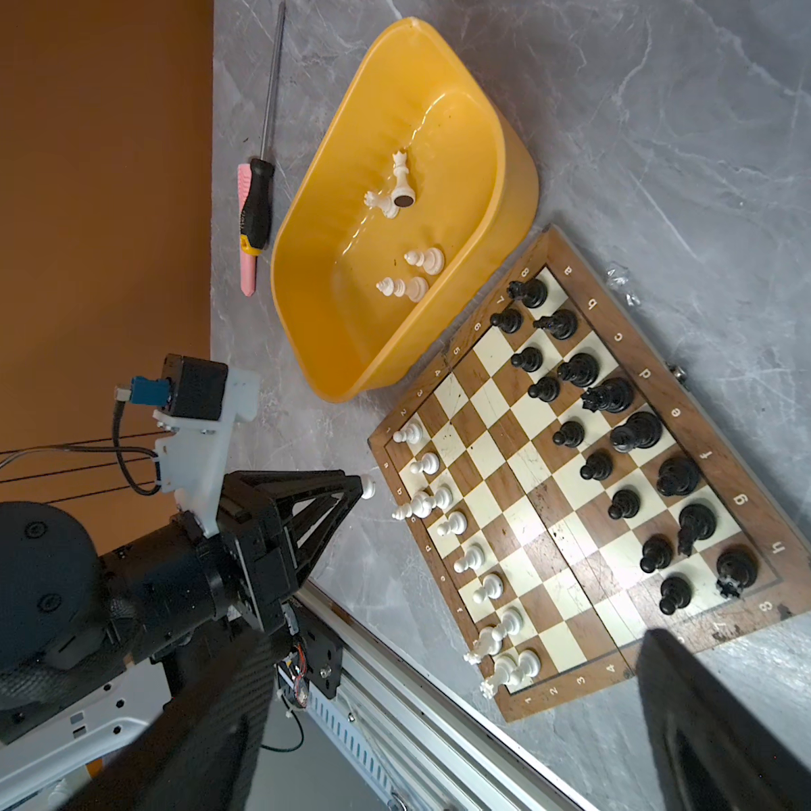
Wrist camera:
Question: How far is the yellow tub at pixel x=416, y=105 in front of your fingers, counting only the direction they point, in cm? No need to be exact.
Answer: 35 centimeters forward.

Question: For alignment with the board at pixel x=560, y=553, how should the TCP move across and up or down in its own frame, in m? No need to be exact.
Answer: Go 0.07 meters to the right and 0.14 meters down.

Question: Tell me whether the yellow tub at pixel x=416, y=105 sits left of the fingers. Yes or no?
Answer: yes

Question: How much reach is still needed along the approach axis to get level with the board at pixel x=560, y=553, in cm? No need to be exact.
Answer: Estimated 16 centimeters.

